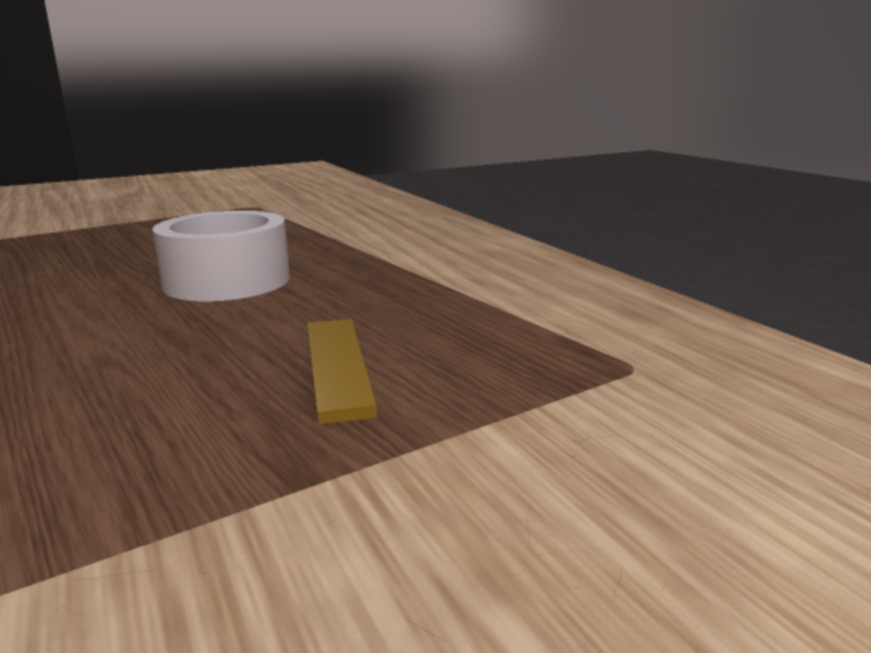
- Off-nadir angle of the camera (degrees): 69
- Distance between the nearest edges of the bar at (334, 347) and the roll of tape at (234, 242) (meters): 0.097
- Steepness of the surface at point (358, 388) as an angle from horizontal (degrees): 0
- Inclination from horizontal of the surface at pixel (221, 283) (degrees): 90
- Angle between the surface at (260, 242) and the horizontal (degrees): 90
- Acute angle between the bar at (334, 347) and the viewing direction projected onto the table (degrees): 11
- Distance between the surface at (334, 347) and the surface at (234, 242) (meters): 0.151
